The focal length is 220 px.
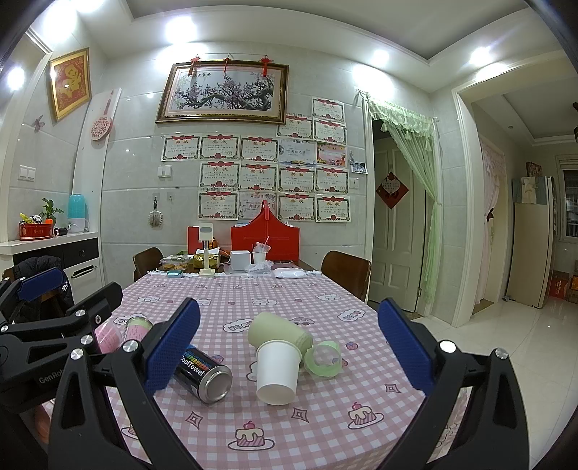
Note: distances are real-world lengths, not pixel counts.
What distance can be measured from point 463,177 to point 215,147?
2.206 metres

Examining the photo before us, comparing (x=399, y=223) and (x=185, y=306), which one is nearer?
(x=185, y=306)

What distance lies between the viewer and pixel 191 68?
1.274m

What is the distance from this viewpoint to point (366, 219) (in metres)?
1.712

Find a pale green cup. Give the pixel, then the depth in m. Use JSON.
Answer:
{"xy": [278, 331], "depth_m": 0.373}

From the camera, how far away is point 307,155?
156.5 cm

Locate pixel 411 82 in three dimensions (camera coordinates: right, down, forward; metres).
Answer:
(1.355, -1.672, 1.722)

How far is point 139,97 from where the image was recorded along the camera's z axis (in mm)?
1228

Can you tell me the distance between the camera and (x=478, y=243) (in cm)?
158.5

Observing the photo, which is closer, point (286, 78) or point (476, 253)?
point (286, 78)

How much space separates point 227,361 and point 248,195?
4.127 feet

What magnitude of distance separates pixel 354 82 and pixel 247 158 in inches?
48.54

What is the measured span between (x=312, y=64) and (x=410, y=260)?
7.202 ft

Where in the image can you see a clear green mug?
[323, 357]

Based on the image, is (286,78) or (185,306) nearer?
(185,306)

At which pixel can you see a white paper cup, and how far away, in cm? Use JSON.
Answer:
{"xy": [276, 372], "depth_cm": 26.9}

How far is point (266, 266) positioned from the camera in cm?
103.3

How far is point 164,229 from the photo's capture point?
4.548 feet

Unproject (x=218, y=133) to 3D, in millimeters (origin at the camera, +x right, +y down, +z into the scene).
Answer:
(-489, -726, 1414)

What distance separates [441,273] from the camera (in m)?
1.918
